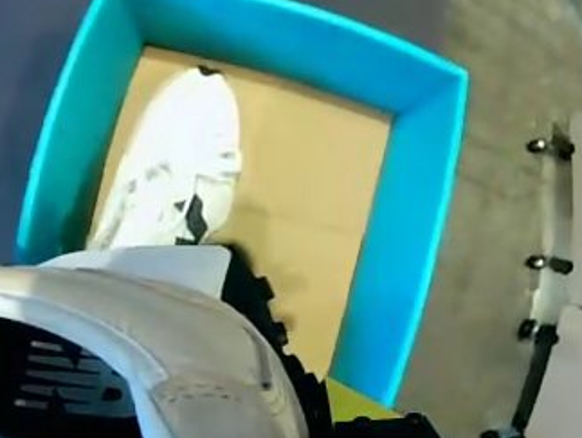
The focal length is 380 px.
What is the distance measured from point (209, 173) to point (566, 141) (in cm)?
159.5

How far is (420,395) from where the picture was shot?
1.282 meters

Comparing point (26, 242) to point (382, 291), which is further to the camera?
point (382, 291)

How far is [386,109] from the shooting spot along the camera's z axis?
15.49 inches

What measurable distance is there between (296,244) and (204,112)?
0.163 metres

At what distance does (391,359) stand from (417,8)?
1.379ft

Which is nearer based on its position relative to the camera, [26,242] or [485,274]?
[26,242]

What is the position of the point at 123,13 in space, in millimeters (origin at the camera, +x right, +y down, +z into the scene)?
(-145, -181, 273)

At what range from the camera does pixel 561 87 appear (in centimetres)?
139.3

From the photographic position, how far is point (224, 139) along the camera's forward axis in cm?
31.2

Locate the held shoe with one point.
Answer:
(54, 339)

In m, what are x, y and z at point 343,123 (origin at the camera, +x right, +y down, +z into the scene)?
(0.056, -0.103, 0.396)

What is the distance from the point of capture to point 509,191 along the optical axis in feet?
4.371

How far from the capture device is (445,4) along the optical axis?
1.404 ft

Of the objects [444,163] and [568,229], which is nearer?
[444,163]

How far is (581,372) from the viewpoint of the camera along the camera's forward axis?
1.094 metres

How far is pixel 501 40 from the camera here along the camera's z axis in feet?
4.331

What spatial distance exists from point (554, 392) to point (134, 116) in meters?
1.749
